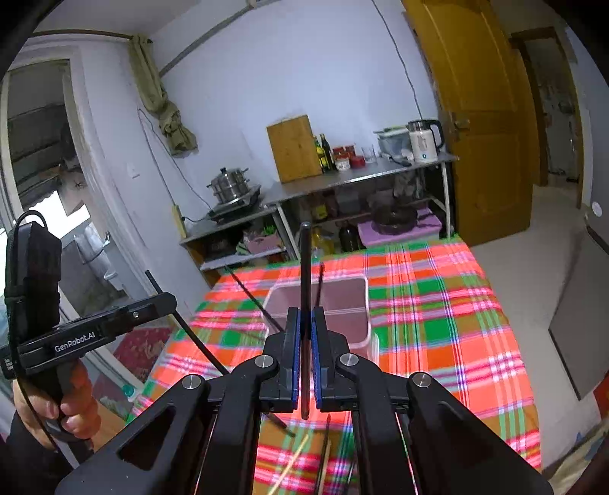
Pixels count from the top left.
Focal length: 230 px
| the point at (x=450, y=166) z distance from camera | 1.198 m |
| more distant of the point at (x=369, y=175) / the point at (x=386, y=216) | the point at (x=386, y=216) |
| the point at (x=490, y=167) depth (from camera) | 1.099 m |
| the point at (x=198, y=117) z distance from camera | 1.461 m |
